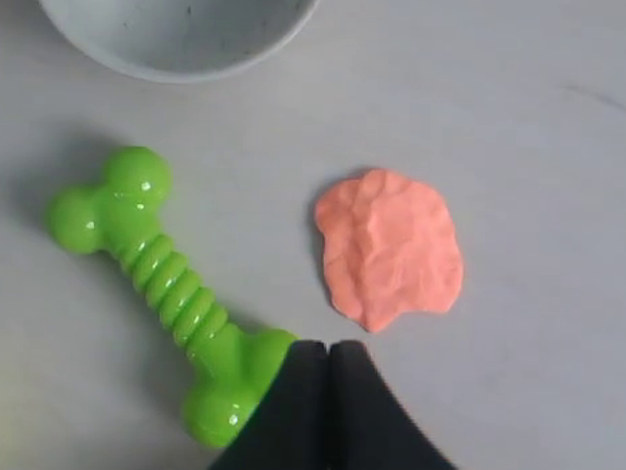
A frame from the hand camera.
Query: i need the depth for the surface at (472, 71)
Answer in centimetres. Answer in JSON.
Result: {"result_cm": 31.5}
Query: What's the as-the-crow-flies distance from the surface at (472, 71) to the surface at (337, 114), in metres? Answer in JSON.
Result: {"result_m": 0.068}
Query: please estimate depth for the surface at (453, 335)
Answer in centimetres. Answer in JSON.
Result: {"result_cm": 30.3}
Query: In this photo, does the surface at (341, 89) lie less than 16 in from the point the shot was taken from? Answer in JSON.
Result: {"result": true}
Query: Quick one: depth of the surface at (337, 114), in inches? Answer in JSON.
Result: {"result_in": 12.4}
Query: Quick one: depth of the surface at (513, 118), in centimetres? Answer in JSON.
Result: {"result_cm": 31.2}
